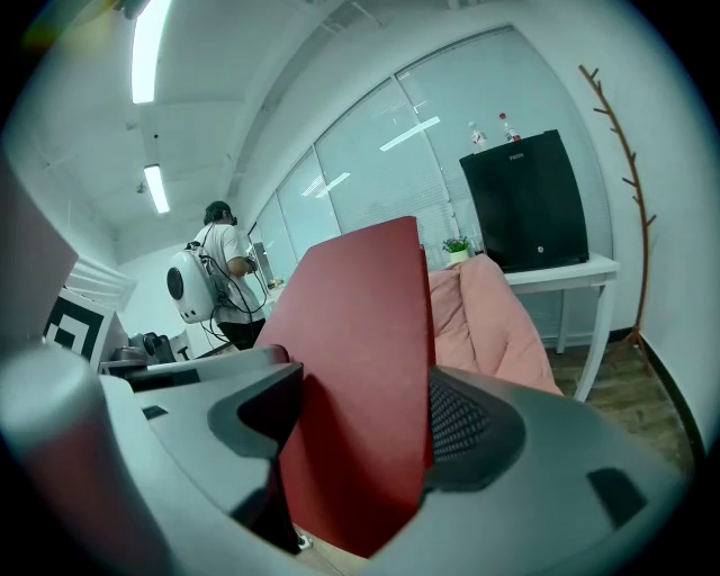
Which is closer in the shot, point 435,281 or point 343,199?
point 435,281

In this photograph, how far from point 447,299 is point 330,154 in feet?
5.88

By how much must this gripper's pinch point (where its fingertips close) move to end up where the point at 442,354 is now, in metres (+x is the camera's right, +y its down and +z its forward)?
(0.279, 0.183, 0.412)

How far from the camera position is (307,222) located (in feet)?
6.69

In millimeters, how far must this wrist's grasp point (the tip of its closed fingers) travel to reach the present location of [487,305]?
517

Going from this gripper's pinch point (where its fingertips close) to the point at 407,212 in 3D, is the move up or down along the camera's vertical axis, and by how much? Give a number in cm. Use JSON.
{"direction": "up", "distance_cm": 62.4}

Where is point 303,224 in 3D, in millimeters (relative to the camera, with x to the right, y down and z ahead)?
(-776, -804, 2111)

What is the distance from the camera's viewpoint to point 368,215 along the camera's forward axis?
4.833ft

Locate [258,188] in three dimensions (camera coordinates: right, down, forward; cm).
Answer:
(-192.5, -179.8, 261.9)

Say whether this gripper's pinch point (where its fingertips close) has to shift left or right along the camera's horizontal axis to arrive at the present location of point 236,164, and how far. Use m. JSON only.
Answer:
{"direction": "left", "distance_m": 2.383}

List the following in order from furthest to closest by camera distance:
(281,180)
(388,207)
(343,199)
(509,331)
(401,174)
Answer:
(281,180) → (343,199) → (388,207) → (401,174) → (509,331)

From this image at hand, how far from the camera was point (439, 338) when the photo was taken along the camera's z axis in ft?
1.81

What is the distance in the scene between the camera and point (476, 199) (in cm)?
54.4

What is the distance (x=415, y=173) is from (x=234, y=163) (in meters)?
3.24

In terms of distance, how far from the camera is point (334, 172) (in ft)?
5.02

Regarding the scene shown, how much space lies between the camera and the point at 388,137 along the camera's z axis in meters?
1.09

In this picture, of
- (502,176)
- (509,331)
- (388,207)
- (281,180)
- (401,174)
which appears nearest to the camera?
(509,331)

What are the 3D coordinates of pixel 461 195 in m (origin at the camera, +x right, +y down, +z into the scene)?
(0.665, -0.600, 0.960)

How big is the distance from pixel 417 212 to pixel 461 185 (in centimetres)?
36.7

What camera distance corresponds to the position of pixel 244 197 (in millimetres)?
3131

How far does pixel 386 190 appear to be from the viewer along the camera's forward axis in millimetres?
1284

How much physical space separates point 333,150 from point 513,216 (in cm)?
169.6

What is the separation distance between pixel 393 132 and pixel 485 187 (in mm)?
1023

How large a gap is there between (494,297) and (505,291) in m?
0.04

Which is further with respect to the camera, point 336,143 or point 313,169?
point 313,169

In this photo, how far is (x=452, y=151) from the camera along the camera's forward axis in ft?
2.89

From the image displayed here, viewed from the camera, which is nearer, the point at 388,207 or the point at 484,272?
the point at 484,272
